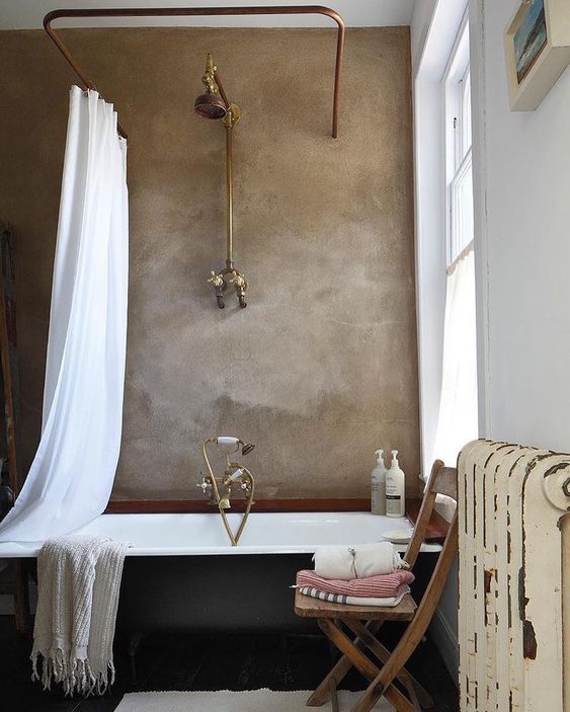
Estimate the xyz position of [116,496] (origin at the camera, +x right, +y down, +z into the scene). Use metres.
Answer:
(-0.86, 0.72, 3.53)

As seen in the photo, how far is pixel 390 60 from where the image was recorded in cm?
360

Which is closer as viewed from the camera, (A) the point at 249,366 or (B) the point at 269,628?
(B) the point at 269,628

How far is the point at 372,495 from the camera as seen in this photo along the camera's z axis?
3.28 m

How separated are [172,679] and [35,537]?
30.2 inches

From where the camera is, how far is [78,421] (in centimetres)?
288

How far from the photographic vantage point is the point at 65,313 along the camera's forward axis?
2814 mm

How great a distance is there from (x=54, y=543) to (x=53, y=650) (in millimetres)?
372

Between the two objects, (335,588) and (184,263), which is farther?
(184,263)

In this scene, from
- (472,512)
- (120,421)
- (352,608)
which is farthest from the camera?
(120,421)

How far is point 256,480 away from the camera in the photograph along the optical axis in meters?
3.51

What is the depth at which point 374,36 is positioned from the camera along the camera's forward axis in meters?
3.60

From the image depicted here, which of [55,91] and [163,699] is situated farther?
[55,91]

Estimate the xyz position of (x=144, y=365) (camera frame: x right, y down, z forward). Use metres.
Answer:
(-0.73, 0.05, 3.56)

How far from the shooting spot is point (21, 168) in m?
3.60

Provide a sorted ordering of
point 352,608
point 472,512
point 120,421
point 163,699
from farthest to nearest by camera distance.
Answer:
1. point 120,421
2. point 163,699
3. point 352,608
4. point 472,512

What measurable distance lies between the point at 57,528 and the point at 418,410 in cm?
181

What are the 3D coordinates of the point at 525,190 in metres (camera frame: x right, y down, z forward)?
(0.57, -0.39, 1.64)

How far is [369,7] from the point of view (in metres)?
3.41

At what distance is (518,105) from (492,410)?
824 mm

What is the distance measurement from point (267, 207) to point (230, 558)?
5.93 ft

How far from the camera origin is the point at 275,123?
3604mm

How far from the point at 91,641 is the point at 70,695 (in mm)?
242
